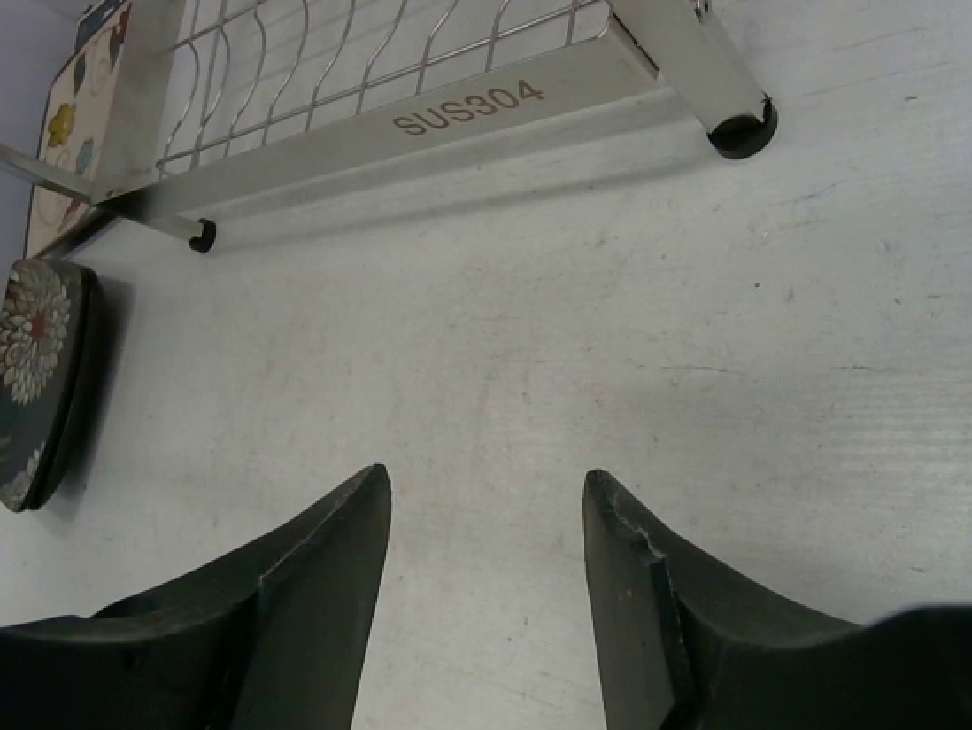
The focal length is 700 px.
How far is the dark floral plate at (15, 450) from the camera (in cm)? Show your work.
Real size ≈ 19.6 cm
Edges: (2, 502), (63, 263)
Apparent size = √((63 - 2)² + (502 - 263)²) = 247 px
Distance = focal length × real size / apparent size = 700 × 19.6 / 247 = 55.5 cm
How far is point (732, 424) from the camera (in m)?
0.229
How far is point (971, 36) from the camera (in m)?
0.204
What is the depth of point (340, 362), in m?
0.363
